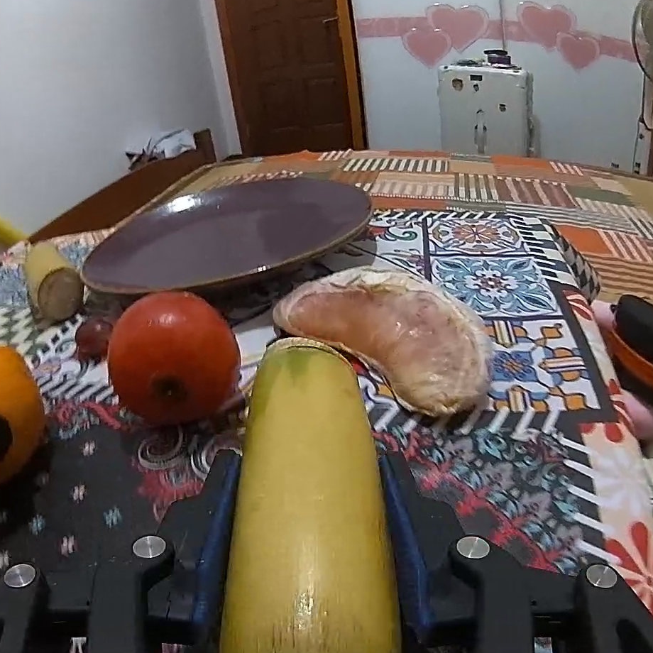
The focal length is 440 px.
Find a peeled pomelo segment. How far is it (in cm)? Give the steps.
Pixel: (411, 331)
Edges: (371, 366), (425, 280)
Apparent span = sqrt((425 - 371)^2 + (366 - 280)^2) = 102 px
Physical span: about 4.2 cm
Depth = focal length * physical span / apparent span = 440 * 4.2 / 102 = 18.1 cm
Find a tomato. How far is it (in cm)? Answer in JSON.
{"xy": [174, 353], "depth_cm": 13.9}
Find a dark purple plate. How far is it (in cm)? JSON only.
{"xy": [230, 235], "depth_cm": 29.9}
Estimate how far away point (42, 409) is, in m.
0.147
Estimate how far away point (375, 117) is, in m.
1.906
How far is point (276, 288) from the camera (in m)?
0.238
